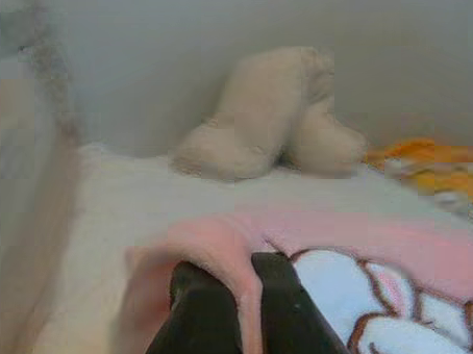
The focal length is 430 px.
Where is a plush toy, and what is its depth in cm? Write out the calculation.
Pixel: (268, 110)
Opposite edges: (264, 52), (270, 169)
Size in the image = sqrt((270 - 264)**2 + (169 - 52)**2) = 117 px
Real size ~ 28.6 cm
Distance from the camera = focal length * real size / size in the image = 430 * 28.6 / 117 = 105.1 cm
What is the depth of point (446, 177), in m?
1.118
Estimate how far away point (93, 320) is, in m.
0.477
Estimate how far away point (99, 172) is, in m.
0.897
